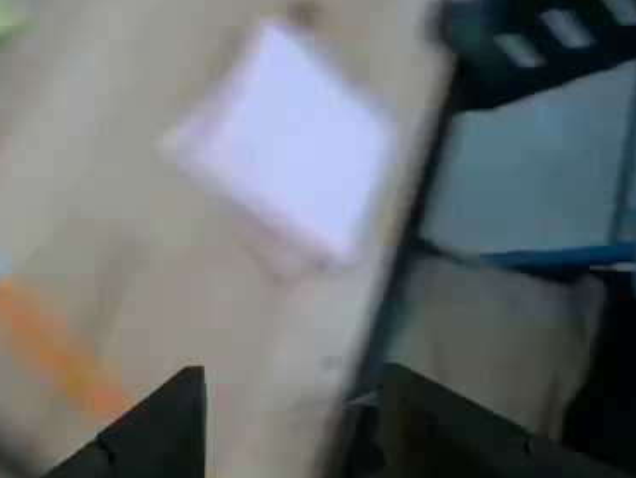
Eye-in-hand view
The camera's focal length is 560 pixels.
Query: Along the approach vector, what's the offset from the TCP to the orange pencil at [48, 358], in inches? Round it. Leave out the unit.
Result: 2
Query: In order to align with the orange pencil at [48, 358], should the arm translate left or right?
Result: left
